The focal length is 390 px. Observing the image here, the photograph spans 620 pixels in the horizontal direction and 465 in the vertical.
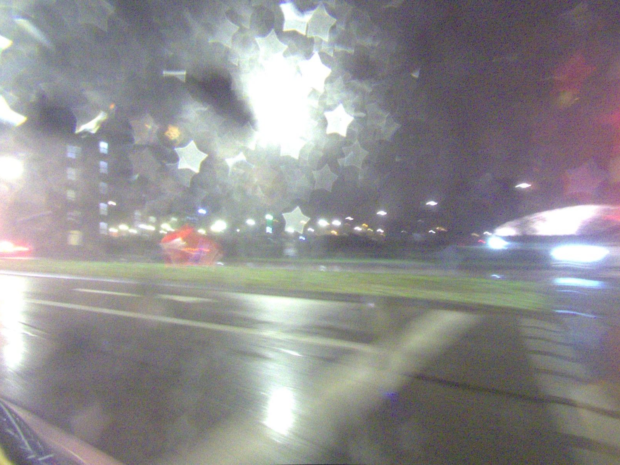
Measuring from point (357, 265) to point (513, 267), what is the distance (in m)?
8.64

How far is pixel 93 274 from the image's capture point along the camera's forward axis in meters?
14.8

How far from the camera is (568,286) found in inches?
397

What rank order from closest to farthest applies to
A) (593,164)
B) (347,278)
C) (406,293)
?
(406,293)
(347,278)
(593,164)

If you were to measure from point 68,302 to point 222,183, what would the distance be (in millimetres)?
25102

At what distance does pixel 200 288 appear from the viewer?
35.6ft

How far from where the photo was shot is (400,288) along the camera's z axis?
969 cm

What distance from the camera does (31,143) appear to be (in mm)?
71006

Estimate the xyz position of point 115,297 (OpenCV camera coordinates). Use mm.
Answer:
(-4989, 1635, 10103)

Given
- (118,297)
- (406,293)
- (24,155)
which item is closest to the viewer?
(406,293)

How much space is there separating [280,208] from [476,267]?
52.2ft

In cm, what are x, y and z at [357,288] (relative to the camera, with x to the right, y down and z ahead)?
(116, 133, 935)

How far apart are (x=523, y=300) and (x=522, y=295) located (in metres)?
0.64

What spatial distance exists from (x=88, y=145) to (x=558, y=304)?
89627 millimetres

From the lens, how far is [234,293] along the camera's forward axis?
10107 millimetres

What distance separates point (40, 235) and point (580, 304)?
8458cm

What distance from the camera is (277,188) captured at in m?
29.4

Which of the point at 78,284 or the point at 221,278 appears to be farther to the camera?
the point at 78,284

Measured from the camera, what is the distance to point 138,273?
50.6ft

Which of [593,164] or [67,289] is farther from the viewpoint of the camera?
[593,164]

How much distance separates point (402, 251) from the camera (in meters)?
31.3

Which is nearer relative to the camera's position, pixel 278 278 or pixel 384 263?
pixel 278 278

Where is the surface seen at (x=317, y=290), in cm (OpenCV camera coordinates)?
(18, 133, 915)
